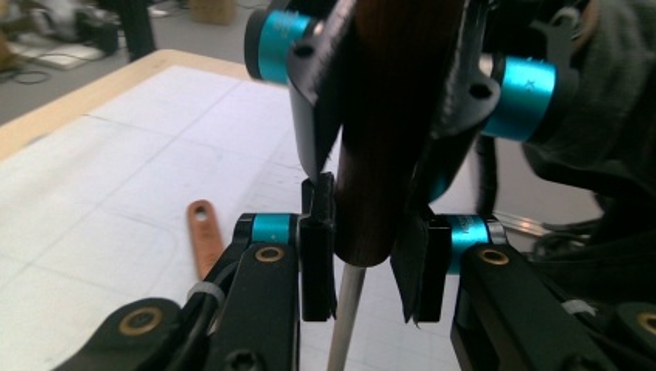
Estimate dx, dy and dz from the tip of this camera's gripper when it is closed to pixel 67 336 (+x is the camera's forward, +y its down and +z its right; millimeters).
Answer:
(116, 97, -190)

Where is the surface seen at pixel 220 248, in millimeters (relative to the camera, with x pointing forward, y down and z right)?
(292, 55, -94)

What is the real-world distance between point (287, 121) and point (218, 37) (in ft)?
7.755

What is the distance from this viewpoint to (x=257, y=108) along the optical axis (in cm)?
49.9

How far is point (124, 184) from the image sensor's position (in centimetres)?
34.7

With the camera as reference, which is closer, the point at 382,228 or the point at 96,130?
the point at 382,228

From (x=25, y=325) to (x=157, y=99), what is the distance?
1.104 ft

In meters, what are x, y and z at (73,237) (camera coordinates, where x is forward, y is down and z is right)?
(0.291, 0.046, -0.223)

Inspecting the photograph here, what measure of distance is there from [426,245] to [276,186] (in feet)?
1.009

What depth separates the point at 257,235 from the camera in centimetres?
8.3

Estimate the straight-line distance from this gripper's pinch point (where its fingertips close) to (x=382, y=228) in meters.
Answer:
0.022

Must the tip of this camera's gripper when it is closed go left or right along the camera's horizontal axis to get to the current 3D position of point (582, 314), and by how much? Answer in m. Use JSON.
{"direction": "right", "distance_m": 0.036}

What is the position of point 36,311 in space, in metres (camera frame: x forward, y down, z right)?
(0.240, 0.091, -0.210)

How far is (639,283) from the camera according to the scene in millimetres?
354

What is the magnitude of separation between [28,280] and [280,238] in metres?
0.285

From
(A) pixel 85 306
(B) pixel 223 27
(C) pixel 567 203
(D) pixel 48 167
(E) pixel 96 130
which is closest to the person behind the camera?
(A) pixel 85 306

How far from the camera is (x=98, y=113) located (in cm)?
43.9

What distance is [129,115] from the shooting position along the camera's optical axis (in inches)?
17.49

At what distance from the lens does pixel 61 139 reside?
1.272ft

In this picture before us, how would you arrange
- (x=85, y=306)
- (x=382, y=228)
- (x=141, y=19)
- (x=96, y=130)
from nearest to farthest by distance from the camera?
1. (x=382, y=228)
2. (x=85, y=306)
3. (x=96, y=130)
4. (x=141, y=19)

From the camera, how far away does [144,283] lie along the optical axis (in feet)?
0.874

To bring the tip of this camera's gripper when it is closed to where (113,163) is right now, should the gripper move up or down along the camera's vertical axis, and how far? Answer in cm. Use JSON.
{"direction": "up", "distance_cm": 3.2}

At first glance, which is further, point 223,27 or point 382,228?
point 223,27

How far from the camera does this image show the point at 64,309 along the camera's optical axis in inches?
9.56

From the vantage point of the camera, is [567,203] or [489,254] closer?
[489,254]

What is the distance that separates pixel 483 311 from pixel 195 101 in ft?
1.670

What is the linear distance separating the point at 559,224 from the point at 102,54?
2.549 metres
